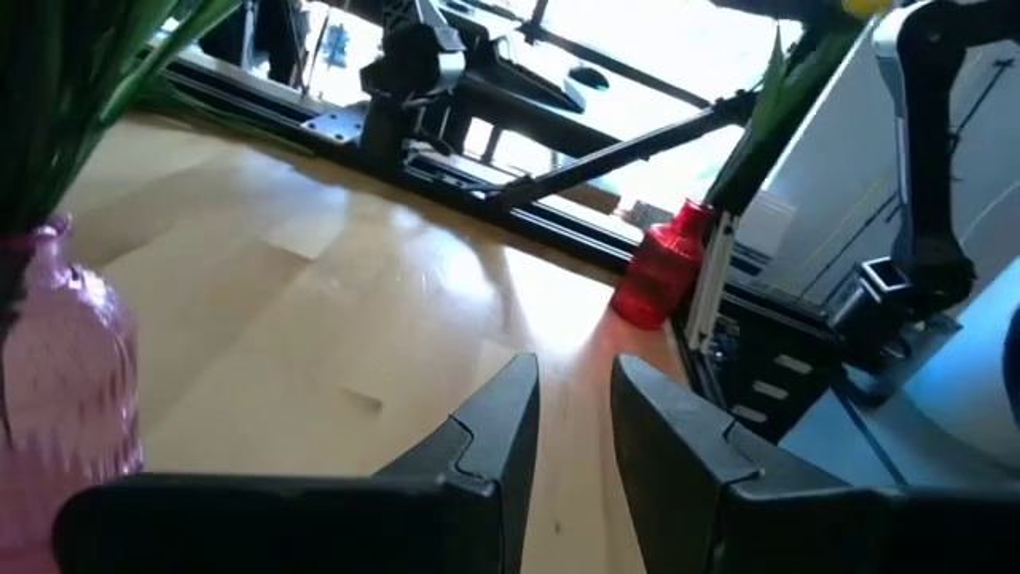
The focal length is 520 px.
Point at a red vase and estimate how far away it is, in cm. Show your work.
Position in the image: (657, 281)
Endpoints: (634, 325), (698, 205)
Span in the image = sqrt((698 - 634)**2 + (325 - 205)**2) = 136 px
Real span ~ 12.6 cm
Distance from the camera = focal length * real span / span in the image = 520 * 12.6 / 136 = 48.2 cm
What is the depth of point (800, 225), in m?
2.766
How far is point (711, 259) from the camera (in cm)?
52.5
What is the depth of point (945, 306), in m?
0.551
